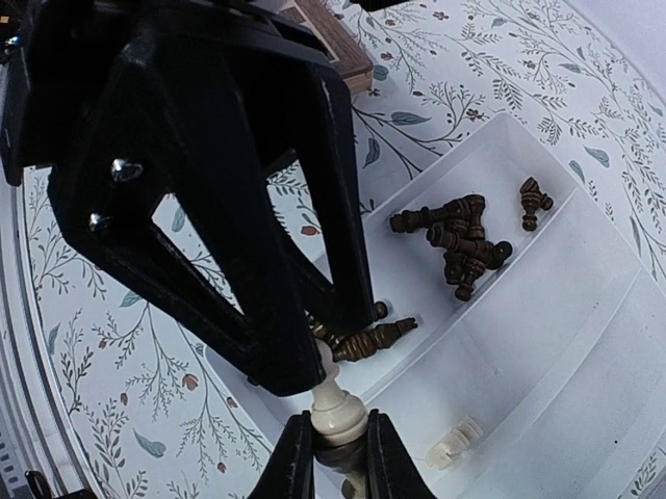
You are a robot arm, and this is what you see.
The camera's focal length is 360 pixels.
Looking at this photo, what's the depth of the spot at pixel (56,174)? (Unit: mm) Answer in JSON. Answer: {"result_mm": 75}
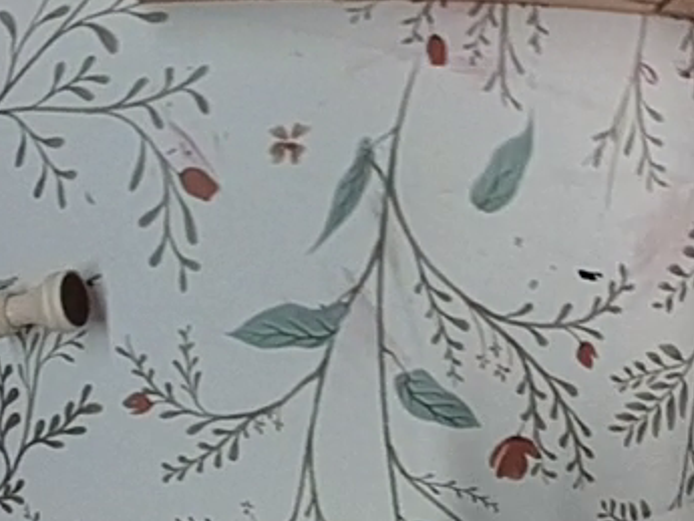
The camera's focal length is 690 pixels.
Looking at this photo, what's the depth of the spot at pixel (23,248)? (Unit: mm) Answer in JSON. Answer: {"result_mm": 178}
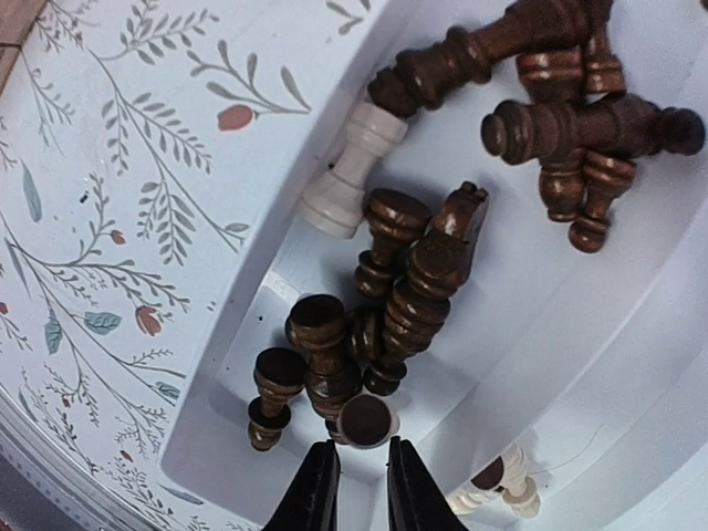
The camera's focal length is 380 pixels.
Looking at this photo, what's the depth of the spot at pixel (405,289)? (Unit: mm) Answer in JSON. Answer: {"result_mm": 93}
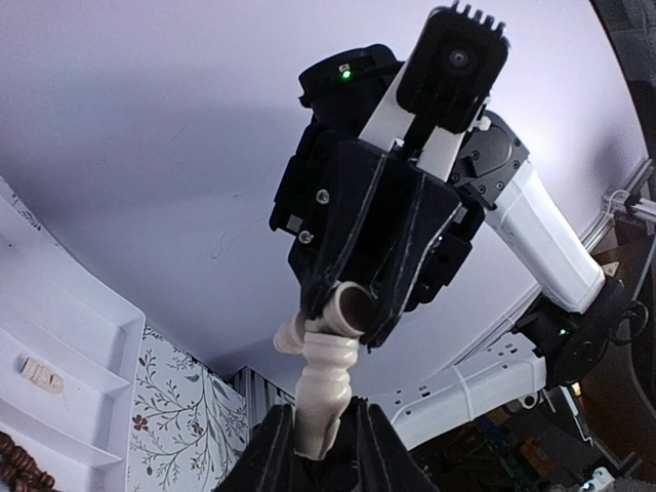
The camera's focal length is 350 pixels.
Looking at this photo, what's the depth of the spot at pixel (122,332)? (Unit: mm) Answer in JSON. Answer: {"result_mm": 336}
